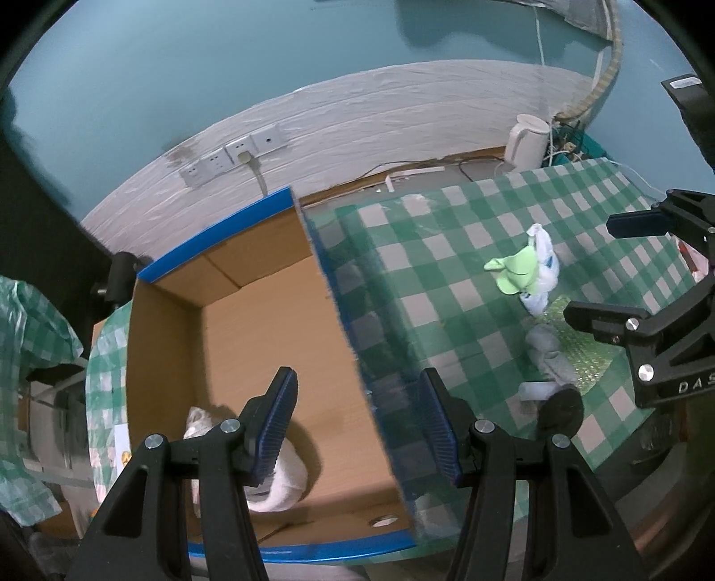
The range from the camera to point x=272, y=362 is 11 in.
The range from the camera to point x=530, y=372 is 9 in.
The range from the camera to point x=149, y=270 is 10 in.
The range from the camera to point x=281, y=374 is 4 in.
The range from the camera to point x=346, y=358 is 11 in.
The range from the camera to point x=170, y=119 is 19 in.
